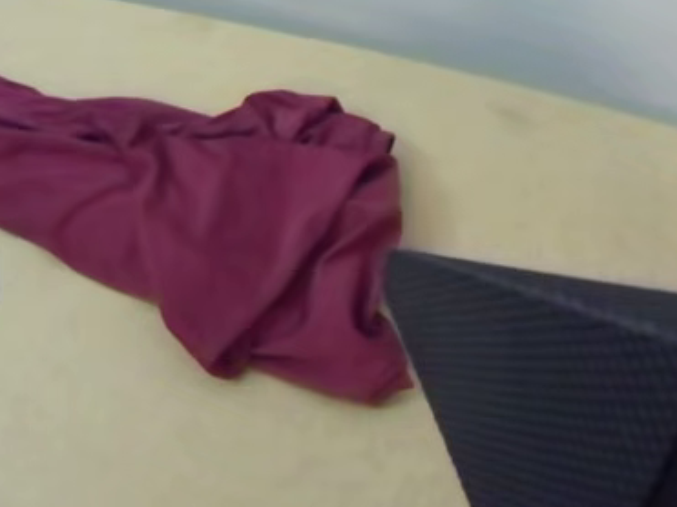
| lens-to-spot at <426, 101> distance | 51.3 cm |
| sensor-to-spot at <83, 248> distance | 40.3 cm |
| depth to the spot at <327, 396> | 37.2 cm |
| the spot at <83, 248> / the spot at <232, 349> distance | 13.1 cm |
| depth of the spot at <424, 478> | 34.8 cm |
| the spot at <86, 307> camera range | 39.1 cm |
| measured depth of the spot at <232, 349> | 36.6 cm |
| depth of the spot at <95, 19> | 55.6 cm |
